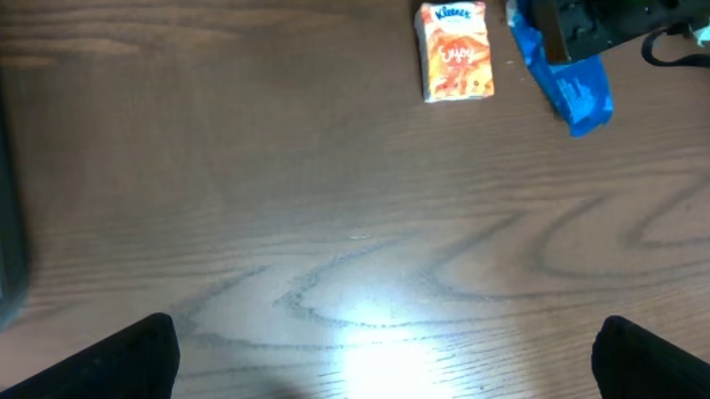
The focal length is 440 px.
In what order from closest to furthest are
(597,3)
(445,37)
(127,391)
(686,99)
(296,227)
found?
1. (127,391)
2. (597,3)
3. (445,37)
4. (296,227)
5. (686,99)

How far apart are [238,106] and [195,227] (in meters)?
0.101

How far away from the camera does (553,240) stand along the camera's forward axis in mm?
380

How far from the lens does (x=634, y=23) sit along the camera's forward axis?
0.237m

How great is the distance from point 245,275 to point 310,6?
0.220m

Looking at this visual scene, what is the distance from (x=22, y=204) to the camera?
338 mm

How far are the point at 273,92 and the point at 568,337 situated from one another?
0.334 m

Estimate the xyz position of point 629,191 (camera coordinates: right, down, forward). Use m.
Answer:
(0.251, -0.007, 0.384)

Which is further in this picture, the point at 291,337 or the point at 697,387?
the point at 291,337

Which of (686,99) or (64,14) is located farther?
(686,99)

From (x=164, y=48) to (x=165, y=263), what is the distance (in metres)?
0.165

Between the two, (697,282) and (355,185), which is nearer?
(355,185)

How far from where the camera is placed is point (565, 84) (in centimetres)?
34.7

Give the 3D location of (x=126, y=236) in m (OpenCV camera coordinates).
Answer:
(-0.174, 0.028, 0.347)

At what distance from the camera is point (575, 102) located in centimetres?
35.1

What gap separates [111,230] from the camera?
345 mm

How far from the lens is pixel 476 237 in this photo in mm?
373

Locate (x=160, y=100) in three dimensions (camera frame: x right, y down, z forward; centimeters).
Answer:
(-14.8, -7.6, 34.2)

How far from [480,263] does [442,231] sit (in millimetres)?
44

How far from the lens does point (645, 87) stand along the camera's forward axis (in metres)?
0.378

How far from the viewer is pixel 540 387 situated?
38.8 centimetres

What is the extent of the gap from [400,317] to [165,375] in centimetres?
29.3

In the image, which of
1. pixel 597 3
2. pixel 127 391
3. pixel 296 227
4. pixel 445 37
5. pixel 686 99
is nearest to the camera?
pixel 127 391
